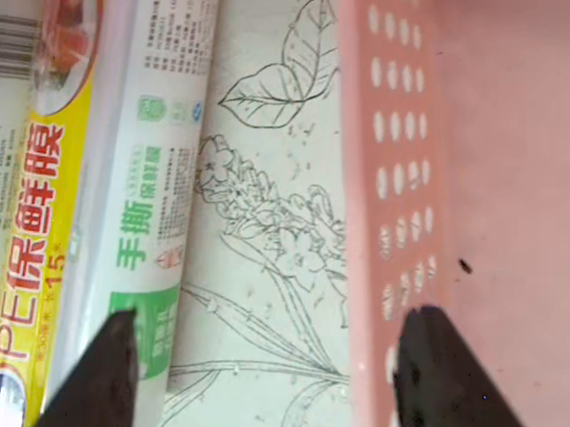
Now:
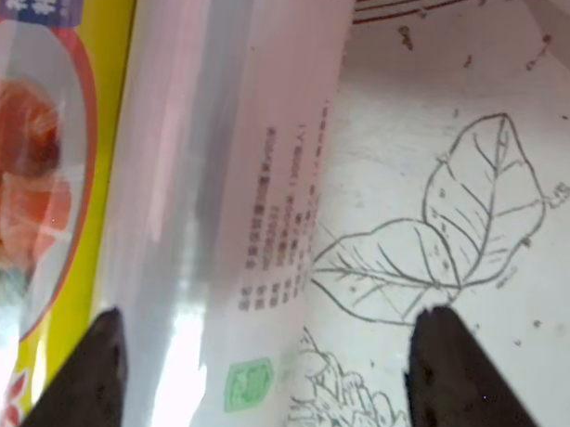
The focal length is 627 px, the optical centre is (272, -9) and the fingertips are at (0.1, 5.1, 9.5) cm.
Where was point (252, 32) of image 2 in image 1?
out of view
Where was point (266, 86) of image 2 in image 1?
out of view
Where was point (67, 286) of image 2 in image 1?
[86, 83]
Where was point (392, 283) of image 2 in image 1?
[267, 103]
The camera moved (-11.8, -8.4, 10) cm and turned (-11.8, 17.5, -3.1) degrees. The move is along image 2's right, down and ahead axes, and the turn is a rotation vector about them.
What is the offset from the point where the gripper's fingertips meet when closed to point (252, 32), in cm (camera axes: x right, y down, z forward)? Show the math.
Same point in image 1: out of view, so can't triangulate
Estimated depth ≈ 12.2 cm
Right of the camera = (x − centre x) × depth / focal length = (252 − 272) × 12.2 / 627 = -0.4 cm
Down from the camera = (y − centre y) × depth / focal length = (32 − (-9)) × 12.2 / 627 = 0.8 cm
From the fingertips = (right, down, depth) − fingertips = (-0.4, 0.8, 12.2) − (0.1, 5.1, 9.5) = (-0.5, -4.3, 2.7) cm
Is that point where the fingertips would close? no
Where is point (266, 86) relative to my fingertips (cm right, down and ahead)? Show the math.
Same point in image 1: out of view, so can't triangulate
Estimated depth ≈ 12.3 cm
Right of the camera ≈ -0.1 cm
Down from the camera ≈ 1.7 cm
From the fingertips = (right, down, depth) − fingertips = (-0.1, 1.7, 12.3) − (0.1, 5.1, 9.5) = (-0.2, -3.4, 2.8) cm
Is that point where the fingertips would close? no
